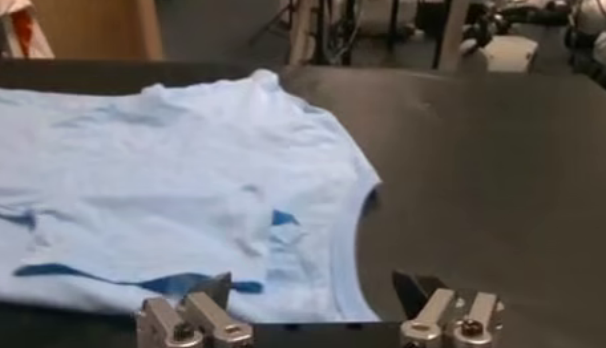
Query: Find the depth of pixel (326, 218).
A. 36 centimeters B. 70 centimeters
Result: A
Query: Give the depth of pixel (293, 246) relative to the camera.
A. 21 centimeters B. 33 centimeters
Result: B
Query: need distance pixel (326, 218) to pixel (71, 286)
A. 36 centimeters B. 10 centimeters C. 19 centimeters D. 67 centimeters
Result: C
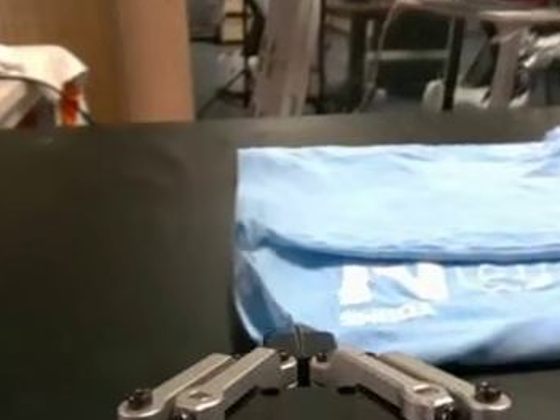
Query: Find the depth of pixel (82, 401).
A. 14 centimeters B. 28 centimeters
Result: B
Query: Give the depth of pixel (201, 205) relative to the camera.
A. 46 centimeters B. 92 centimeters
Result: A
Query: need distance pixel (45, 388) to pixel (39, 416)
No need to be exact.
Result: 2 centimeters
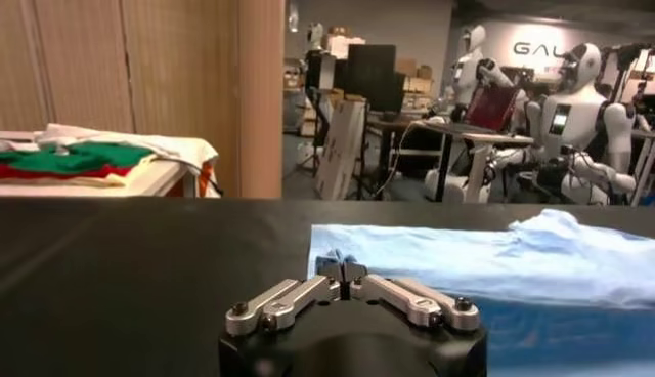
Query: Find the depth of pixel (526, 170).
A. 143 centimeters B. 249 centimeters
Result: B
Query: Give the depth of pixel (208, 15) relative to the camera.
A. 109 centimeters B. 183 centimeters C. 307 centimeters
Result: B
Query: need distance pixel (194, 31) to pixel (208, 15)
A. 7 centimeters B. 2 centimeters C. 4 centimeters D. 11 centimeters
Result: D
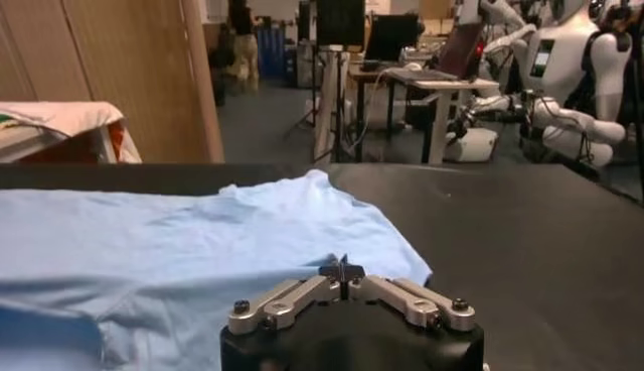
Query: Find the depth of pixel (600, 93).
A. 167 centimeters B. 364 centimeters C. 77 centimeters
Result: A
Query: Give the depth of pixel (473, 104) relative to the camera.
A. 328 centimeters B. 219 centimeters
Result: B
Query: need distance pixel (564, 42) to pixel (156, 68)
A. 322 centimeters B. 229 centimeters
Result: B
